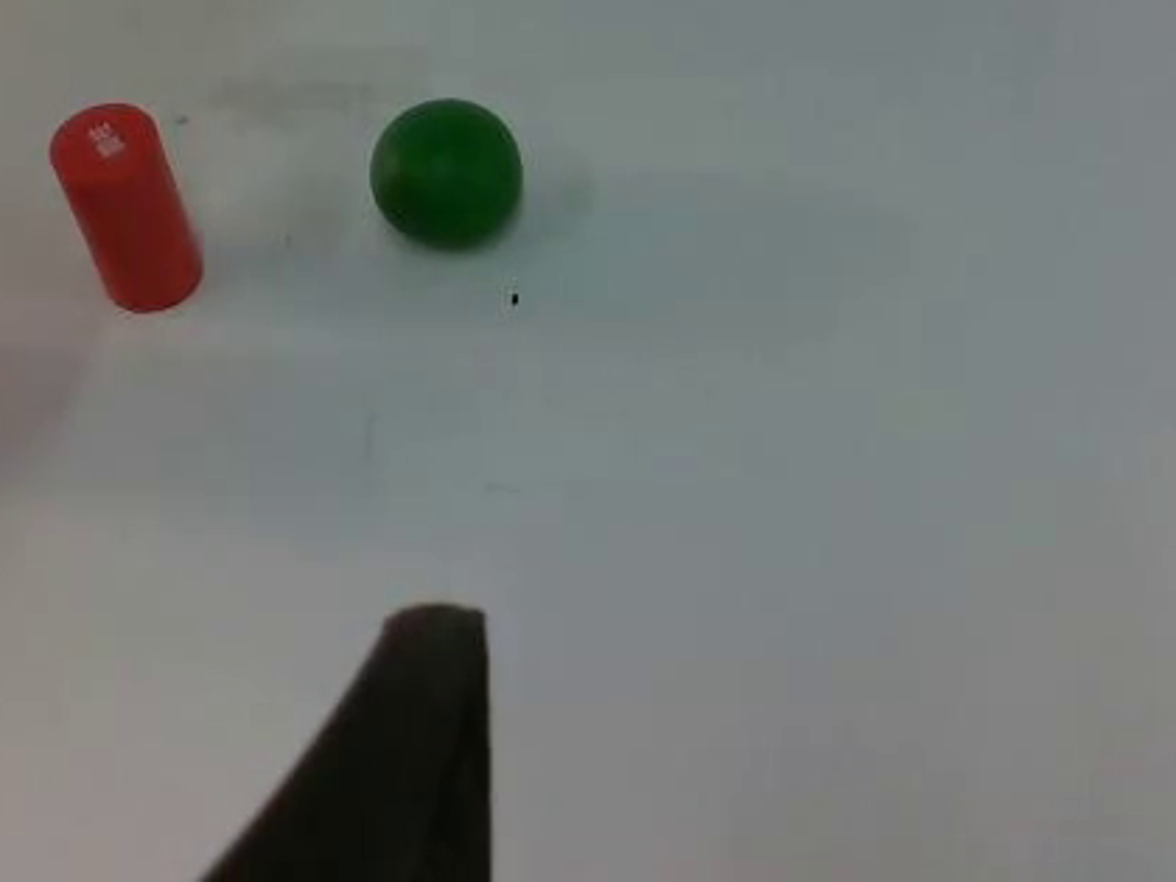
If a sheet were pulled sideways across the picture so it covered the green ball before the upright red cylinder at <130, 208>, which side would it come from, left or right?
Answer:
right
After rotating the image 360 degrees, does the upright red cylinder at <130, 208> appear to the left of the green ball?
Answer:
yes
